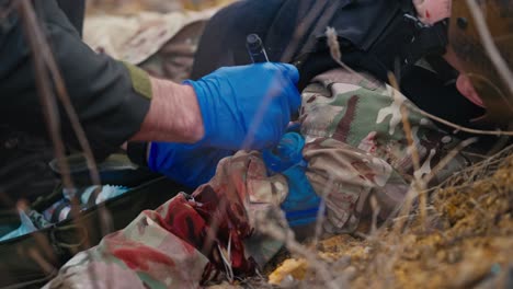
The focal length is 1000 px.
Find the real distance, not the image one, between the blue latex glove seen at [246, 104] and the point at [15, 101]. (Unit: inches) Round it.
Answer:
roughly 10 inches
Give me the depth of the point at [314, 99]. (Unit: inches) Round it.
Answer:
roughly 44 inches
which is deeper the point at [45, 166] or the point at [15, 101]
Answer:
the point at [45, 166]
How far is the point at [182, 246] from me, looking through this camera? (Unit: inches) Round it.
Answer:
roughly 39 inches
